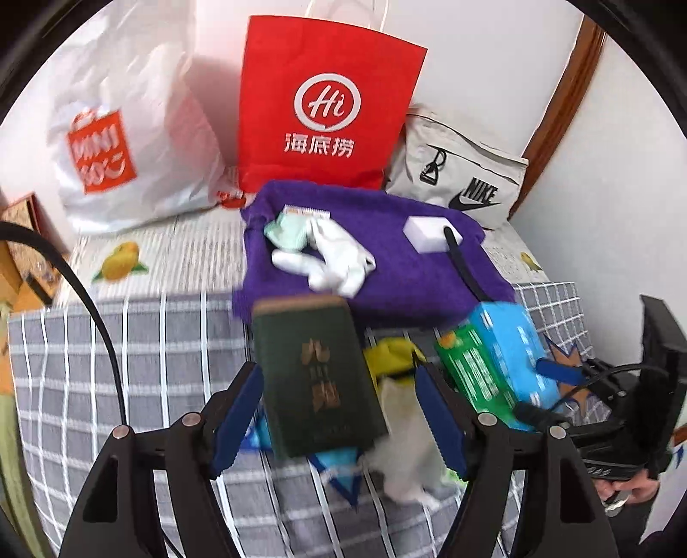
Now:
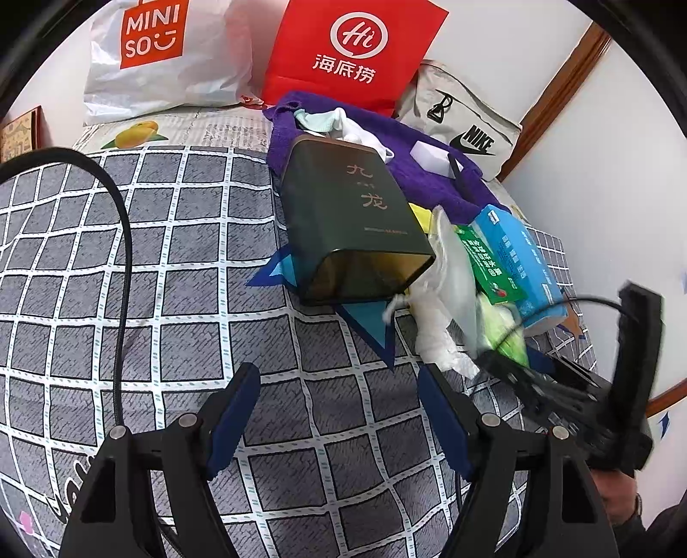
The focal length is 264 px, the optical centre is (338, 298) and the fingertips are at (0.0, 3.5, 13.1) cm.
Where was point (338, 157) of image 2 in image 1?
[293, 327]
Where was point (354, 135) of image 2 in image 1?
[327, 253]
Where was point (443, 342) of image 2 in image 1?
[409, 487]
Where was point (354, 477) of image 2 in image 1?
out of view
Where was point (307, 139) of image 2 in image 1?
[260, 313]
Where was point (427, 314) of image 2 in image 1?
[393, 469]
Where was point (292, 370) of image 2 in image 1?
[272, 516]
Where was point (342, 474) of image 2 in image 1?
out of view
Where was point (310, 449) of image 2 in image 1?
out of view
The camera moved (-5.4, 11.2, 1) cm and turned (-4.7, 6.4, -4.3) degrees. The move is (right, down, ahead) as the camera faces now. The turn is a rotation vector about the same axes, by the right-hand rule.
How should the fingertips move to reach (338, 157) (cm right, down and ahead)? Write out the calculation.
Match in image 1: (293, 327)
Lens distortion: too large to triangulate
Depth ≈ 17.5 cm
Right of the camera ≈ 0.0 cm
Down from the camera ≈ -10.4 cm
Offset = (right, down, depth) − fingertips = (0.0, -10.4, 17.5) − (0.0, 3.5, 13.1) = (0.0, -13.9, 4.4) cm
Would closing now pinch that exact spot? no
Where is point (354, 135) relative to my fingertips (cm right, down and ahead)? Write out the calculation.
Match in image 1: (327, 253)
Lens distortion: too large to triangulate
Depth ≈ 26.2 cm
Right of the camera ≈ 1.8 cm
Down from the camera ≈ -18.8 cm
Offset = (right, down, depth) − fingertips = (1.8, -18.8, 26.2) − (0.0, 3.5, 13.1) = (1.8, -22.3, 13.1) cm
Would closing now pinch that exact spot? no
